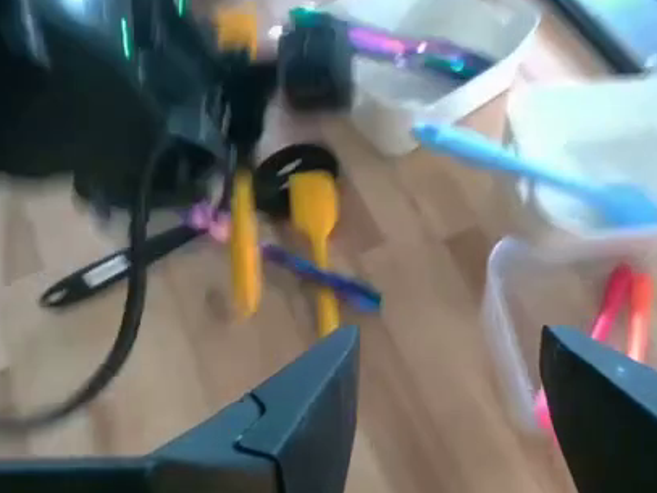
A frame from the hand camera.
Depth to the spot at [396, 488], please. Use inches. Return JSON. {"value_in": 14.5}
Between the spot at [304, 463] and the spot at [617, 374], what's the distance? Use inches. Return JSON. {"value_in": 1.9}
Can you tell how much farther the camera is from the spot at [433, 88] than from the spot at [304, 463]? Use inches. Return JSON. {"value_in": 18.6}
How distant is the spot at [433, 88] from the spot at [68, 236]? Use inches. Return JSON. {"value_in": 14.6}
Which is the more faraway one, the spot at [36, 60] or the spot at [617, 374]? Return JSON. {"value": "spot at [36, 60]"}
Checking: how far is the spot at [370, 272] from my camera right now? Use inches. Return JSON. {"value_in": 17.8}
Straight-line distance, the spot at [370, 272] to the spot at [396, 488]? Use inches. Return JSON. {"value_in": 6.8}
